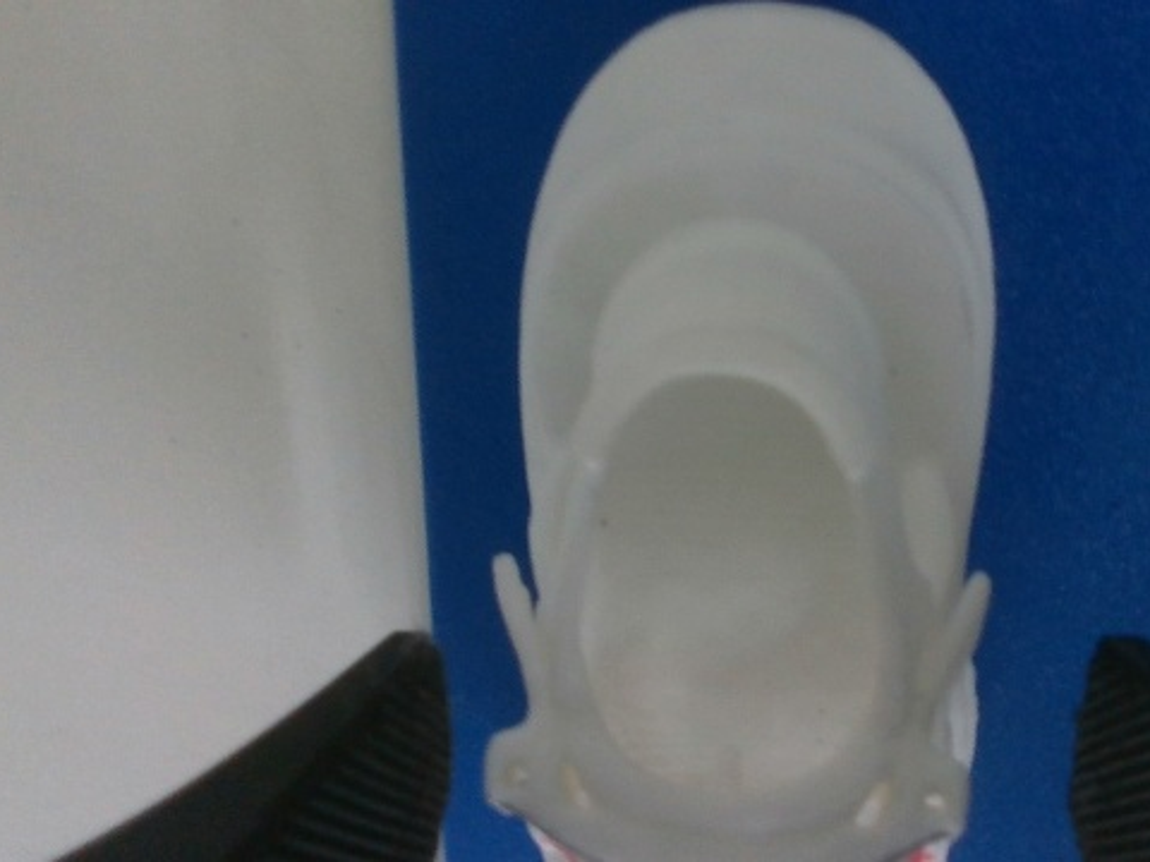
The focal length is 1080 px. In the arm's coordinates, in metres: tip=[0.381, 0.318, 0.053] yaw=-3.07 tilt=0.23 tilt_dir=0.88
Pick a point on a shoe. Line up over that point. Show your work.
Shoe: pixel (758, 432)
Going straight down, the gripper lands at: (787, 547)
Error right in the image ≈ -0.005 m
Error up in the image ≈ 0.017 m
Image right, in the arm's axes = (cos(yaw), sin(yaw)) = (cos(-3.07), sin(-3.07)) = (-0.997, -0.072)
Image up, in the arm's axes = (-sin(yaw), cos(yaw)) = (0.072, -0.997)
Move = error right × image right + error up × image up = -0.005 × (-0.997, -0.072) + 0.017 × (0.072, -0.997) = (0.006, -0.017) m
New position = tip + move = (0.381, 0.318) + (0.006, -0.017) = (0.387, 0.301) m
Distance to move = √(0.006² + (-0.017)²) = 0.018 m
Already lined up (within 0.02 m)? 0.018 < 0.02, so yes
